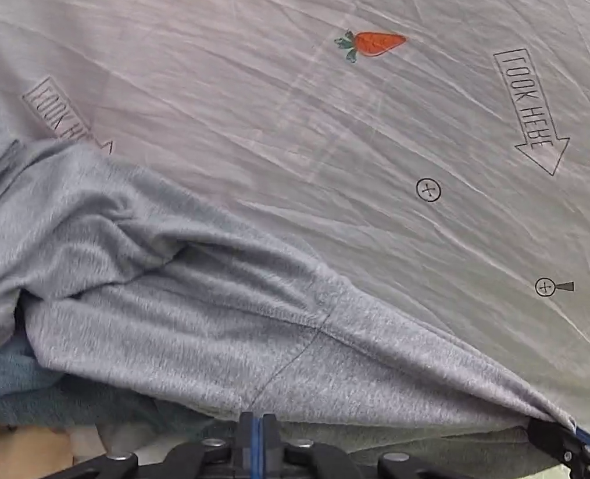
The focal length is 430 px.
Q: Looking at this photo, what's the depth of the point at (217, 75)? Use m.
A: The camera is 0.447 m from the point at (217, 75).
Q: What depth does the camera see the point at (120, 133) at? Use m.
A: Its depth is about 0.455 m.
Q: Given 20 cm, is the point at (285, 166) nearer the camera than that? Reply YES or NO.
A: NO.
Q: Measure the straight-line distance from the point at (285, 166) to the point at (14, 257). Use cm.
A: About 32.0 cm, straight-line.
